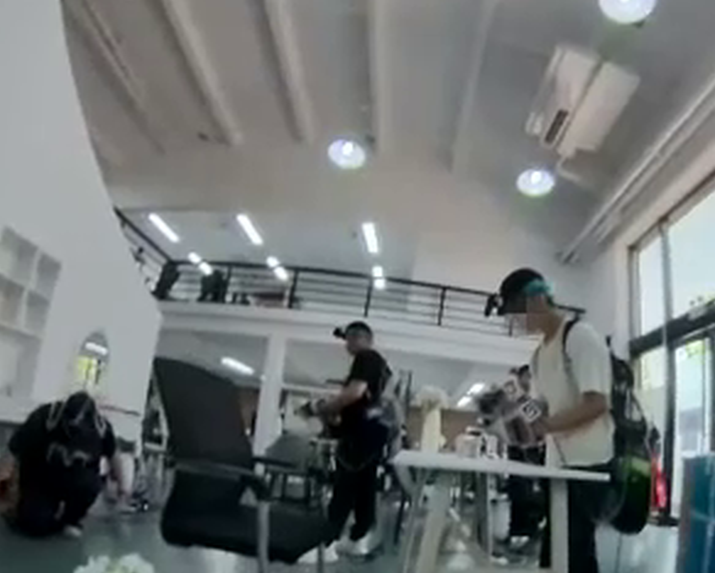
I need to know which of the point at [525, 287] and the point at [520, 155] is farther from the camera. Use a full sentence. Between the point at [525, 287] and the point at [520, 155], the greater distance from the camera belongs to the point at [520, 155].
Measured from the camera, is the point at [606, 202] farther than the point at [486, 192]? nope
Estimate the distance from the camera to the point at [542, 128]. Use m. Use a full sentence. From the viewpoint of this photo, the point at [542, 128] is 4.22 metres away.
